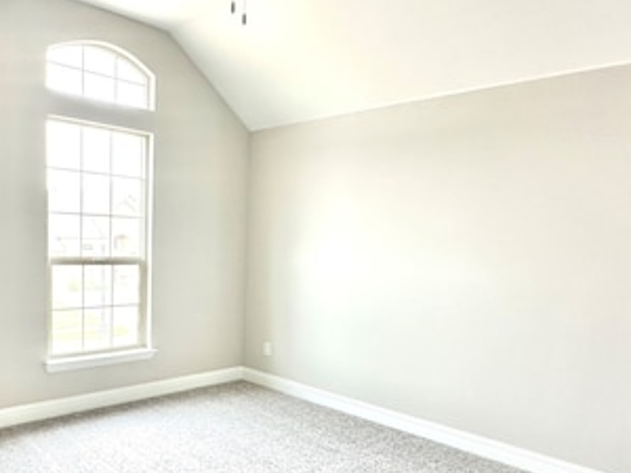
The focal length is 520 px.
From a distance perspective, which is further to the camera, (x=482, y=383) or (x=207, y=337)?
(x=207, y=337)

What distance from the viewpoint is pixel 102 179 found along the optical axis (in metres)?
3.91

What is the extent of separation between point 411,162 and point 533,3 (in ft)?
3.99

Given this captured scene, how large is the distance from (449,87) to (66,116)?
8.70 ft

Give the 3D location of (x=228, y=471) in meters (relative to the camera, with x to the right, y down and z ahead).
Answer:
(-0.53, 1.39, 2.88)

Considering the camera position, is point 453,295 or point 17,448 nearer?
point 17,448

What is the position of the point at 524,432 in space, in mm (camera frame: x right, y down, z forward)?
(1248, 1236, 3376)

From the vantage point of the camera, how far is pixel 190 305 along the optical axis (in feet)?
14.7

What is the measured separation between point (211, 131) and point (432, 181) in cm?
196

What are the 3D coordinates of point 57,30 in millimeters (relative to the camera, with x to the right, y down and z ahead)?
(-1840, -1431, 3595)

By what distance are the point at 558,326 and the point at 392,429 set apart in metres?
1.34

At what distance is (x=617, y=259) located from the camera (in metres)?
3.17

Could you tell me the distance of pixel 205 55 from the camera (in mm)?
4409

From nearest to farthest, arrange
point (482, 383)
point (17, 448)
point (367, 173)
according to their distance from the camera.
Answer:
point (17, 448) < point (482, 383) < point (367, 173)

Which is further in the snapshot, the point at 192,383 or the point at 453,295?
the point at 192,383

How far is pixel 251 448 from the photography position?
325cm

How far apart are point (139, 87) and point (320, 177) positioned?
5.40 feet

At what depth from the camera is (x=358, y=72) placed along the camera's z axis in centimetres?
399

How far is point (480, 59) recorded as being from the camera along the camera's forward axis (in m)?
3.55

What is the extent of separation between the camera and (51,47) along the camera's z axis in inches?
140

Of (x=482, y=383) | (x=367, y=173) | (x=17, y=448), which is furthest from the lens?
(x=367, y=173)

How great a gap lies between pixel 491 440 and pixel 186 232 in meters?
2.80

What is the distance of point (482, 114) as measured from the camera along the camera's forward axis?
3.70 metres
